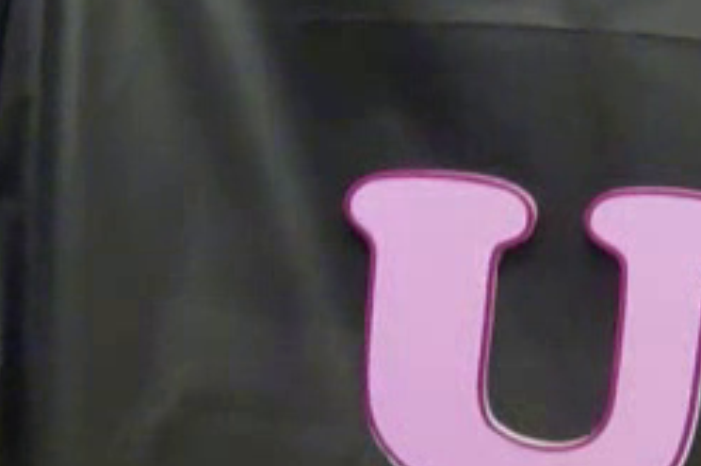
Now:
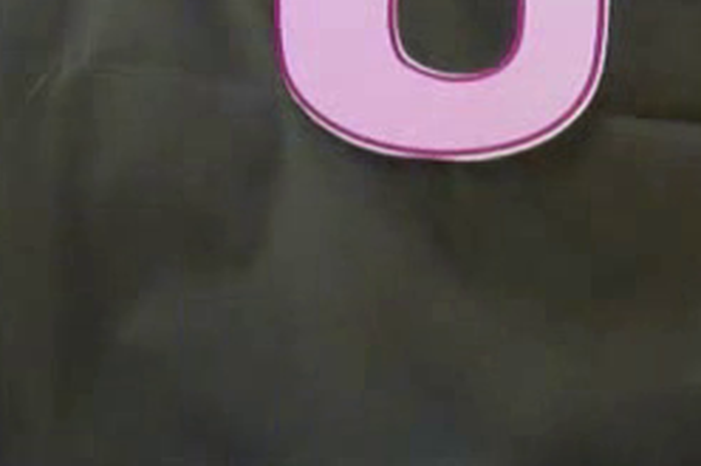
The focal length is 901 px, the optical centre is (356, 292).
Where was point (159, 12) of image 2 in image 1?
[248, 349]
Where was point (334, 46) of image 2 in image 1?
[424, 406]
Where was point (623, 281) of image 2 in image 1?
out of view
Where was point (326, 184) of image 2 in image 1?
out of view
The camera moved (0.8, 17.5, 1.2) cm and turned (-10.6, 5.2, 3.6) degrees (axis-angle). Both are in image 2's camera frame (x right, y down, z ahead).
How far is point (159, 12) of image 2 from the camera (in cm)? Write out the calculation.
Same point in image 1: (248, 349)
Lens distortion: too large to triangulate
Estimated depth ≈ 65.1 cm
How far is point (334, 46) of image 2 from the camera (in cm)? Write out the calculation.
Same point in image 1: (424, 406)
Lens distortion: too large to triangulate
Estimated depth ≈ 64.9 cm
